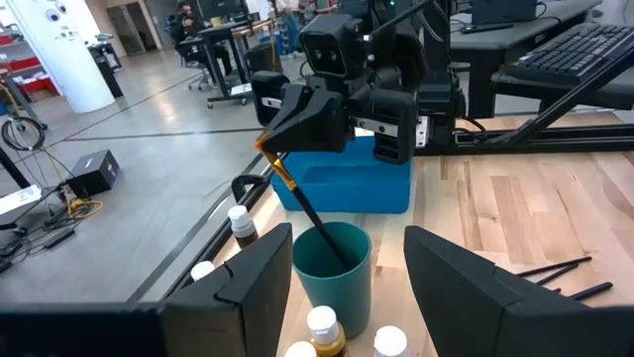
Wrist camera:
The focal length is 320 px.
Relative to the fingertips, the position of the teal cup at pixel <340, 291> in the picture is lower.
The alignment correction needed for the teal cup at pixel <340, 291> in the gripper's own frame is 10 millimetres to the right and 156 millimetres down.
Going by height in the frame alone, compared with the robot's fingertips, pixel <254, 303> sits lower.
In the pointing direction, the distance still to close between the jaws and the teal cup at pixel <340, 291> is 167 millimetres.
